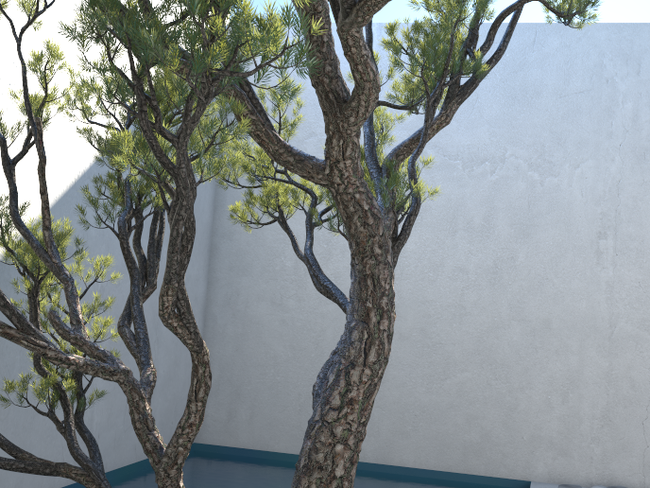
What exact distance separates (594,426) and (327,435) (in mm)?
3139

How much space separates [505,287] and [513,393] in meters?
0.64

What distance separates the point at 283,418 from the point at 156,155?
3.63m

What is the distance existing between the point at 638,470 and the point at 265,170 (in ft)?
9.71

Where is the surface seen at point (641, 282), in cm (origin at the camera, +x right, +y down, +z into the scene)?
(184, 22, 476)

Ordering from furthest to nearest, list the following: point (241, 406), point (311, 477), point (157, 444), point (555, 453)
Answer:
1. point (241, 406)
2. point (555, 453)
3. point (157, 444)
4. point (311, 477)

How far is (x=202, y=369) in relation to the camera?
7.23 feet

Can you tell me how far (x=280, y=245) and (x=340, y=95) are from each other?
10.7 feet

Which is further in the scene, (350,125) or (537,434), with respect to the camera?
(537,434)

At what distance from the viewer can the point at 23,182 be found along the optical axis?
362cm

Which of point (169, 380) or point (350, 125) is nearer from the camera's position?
point (350, 125)

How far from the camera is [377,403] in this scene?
512cm

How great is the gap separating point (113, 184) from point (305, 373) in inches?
105

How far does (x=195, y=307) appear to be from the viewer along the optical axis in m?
5.33

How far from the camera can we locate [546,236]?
4934mm

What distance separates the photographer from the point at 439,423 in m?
5.00

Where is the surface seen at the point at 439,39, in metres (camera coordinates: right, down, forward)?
(0.34, -0.61, 2.49)

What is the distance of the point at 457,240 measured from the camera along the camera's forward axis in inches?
200

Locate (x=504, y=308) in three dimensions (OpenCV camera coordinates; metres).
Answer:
(1.08, 0.39, 4.96)

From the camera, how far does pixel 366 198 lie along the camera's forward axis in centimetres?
228

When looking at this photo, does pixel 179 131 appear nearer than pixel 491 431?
Yes

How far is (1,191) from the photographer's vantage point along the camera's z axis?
349 cm

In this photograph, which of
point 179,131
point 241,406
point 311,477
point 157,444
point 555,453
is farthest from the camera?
point 241,406
